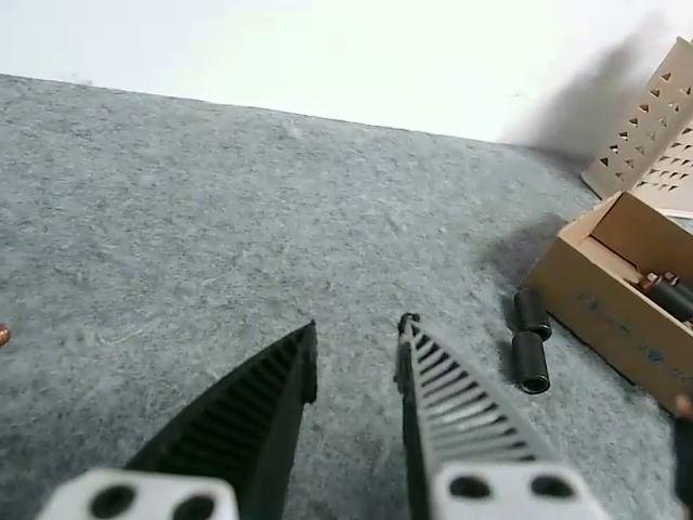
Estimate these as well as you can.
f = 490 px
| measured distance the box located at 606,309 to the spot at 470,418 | 26.0 cm |
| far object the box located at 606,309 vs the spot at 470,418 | The box located at 606,309 |
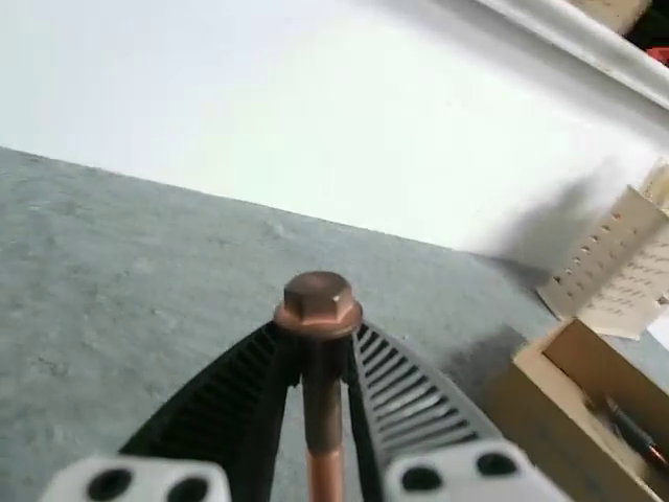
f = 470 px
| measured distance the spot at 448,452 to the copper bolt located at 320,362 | 4.1 cm |
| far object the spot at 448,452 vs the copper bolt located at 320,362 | The copper bolt located at 320,362 |
